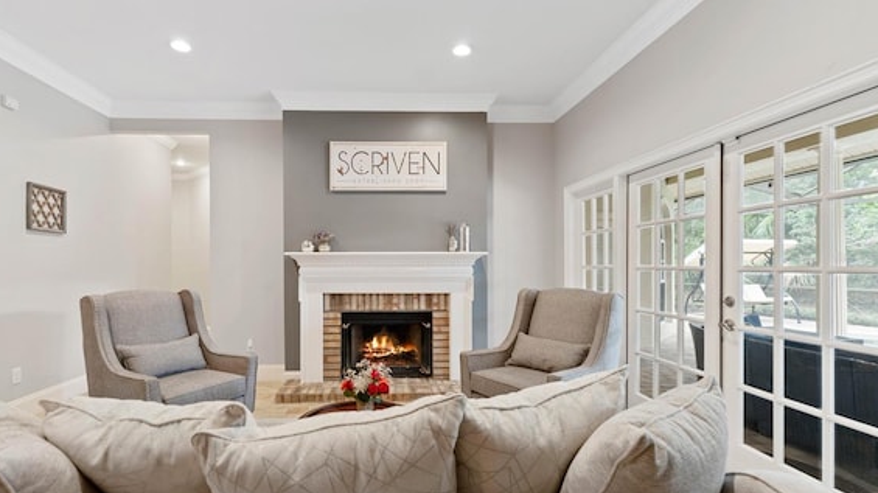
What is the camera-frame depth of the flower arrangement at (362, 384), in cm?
242.9
